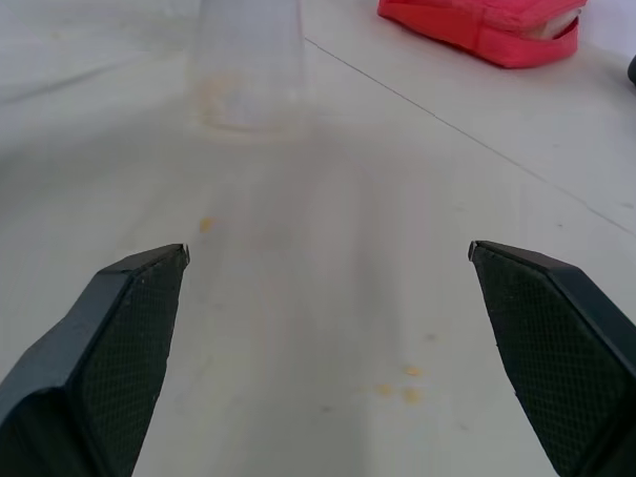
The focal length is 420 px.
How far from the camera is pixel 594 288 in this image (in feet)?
0.229

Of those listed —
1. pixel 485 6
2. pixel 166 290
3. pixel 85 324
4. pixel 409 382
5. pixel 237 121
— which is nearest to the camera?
pixel 85 324

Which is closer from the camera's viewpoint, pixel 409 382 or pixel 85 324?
pixel 85 324

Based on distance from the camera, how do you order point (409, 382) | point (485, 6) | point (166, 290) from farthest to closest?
point (485, 6)
point (409, 382)
point (166, 290)

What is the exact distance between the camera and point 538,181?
285 mm

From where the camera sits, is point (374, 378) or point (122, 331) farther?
point (374, 378)

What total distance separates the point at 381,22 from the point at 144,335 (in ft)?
1.680

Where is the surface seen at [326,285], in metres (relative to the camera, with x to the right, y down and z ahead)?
(0.004, 0.022, 0.196)

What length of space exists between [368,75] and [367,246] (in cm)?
22.5

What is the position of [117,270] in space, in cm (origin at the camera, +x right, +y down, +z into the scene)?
(-3.7, 0.6, 7.5)

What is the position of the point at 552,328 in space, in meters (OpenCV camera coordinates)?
(0.040, 0.015, 0.071)

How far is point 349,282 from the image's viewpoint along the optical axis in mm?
199

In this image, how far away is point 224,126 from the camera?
0.916 feet

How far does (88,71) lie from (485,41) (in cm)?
37.7

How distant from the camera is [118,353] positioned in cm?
6.5

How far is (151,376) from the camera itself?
0.252ft

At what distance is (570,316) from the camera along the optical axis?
0.067 m

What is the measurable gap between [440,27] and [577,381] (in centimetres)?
46.6

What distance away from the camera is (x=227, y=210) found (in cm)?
22.6

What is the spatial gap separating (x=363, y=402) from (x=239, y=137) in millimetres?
187

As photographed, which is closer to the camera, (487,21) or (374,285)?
(374,285)

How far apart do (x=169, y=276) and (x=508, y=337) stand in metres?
0.072

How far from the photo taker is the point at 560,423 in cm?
6.9
